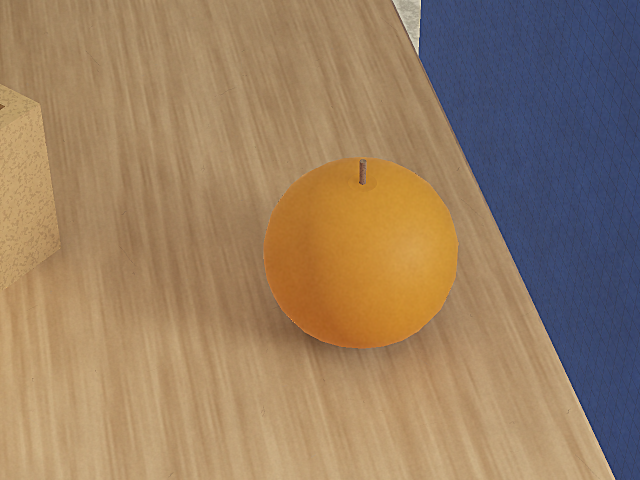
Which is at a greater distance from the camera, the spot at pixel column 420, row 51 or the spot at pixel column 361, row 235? the spot at pixel column 420, row 51
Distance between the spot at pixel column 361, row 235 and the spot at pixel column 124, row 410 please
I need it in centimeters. roughly 11.3 cm
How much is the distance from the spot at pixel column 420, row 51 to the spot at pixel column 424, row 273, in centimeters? roughly 120.6 cm
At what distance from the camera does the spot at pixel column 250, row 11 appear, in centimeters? roughly 78.3 cm
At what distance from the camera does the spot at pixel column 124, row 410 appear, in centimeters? roughly 57.1 cm
